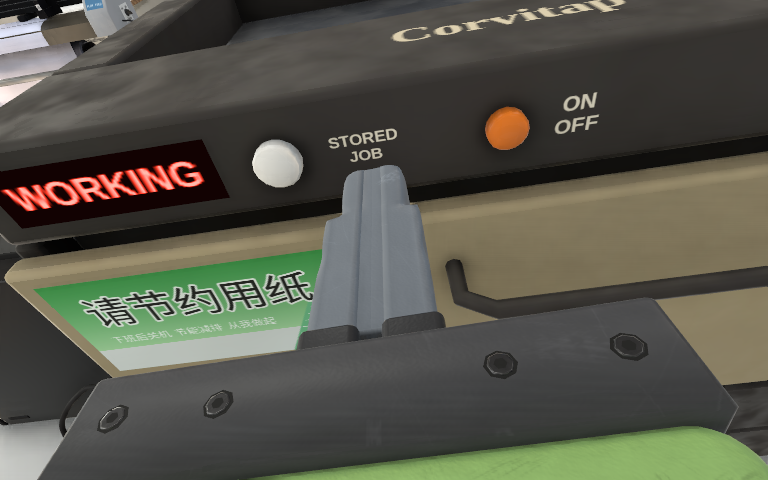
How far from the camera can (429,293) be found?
89 mm

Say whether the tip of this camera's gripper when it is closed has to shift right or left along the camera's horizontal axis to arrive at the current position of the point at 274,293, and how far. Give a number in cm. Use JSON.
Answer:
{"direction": "left", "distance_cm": 5.8}

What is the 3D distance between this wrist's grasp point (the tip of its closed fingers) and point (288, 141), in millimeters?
61

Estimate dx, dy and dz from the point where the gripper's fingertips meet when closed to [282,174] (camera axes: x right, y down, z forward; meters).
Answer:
(-0.045, -0.016, 0.035)

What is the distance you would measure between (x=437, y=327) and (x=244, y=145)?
14.3cm

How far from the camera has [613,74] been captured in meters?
0.172

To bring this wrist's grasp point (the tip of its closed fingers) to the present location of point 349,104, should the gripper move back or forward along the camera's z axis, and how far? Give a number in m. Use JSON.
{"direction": "forward", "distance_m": 0.023}

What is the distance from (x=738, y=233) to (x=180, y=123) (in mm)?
272

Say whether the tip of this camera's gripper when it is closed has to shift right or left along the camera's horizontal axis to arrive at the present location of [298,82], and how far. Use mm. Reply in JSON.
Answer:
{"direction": "left", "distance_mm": 36}

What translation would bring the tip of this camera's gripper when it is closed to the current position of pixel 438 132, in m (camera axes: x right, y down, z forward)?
(0.026, -0.034, 0.034)

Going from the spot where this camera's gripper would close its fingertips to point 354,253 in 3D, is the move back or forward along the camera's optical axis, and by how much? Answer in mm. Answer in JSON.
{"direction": "back", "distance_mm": 48}

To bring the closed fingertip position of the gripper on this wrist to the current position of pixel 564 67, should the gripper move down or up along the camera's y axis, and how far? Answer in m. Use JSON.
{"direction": "up", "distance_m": 0.056}

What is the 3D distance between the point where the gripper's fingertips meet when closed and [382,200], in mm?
28

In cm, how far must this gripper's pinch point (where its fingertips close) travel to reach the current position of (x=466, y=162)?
6.4

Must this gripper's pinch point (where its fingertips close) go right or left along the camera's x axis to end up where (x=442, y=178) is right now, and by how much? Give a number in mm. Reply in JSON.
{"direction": "right", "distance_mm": 30}

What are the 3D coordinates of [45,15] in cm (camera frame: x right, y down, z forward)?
(-167.6, -111.2, 206.2)

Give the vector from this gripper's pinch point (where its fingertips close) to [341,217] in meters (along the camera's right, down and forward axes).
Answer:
(-0.011, 0.008, -0.032)

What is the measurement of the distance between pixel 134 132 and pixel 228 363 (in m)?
0.153

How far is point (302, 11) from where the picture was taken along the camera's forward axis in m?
0.509

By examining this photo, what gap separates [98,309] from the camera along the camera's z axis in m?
0.228
